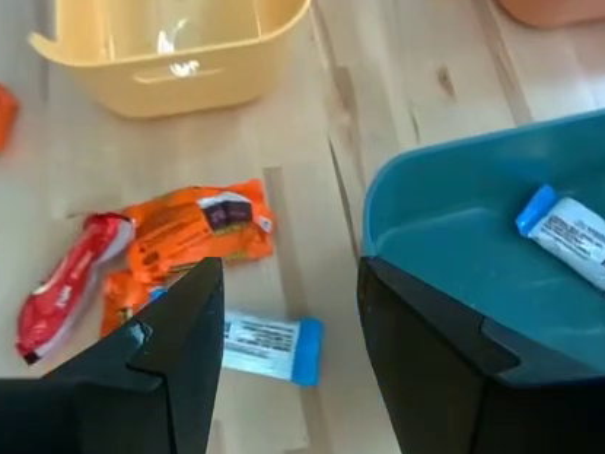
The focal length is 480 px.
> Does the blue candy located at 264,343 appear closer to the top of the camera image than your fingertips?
no
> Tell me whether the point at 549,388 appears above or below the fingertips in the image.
below
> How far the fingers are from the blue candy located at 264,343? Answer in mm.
144 mm
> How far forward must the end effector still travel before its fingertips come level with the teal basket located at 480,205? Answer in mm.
158 mm
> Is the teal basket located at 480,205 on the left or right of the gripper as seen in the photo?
right
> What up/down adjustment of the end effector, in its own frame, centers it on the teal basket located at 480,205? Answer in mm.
down by 42 mm
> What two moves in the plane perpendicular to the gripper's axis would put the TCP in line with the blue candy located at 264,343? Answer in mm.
left by 8 mm, down by 98 mm
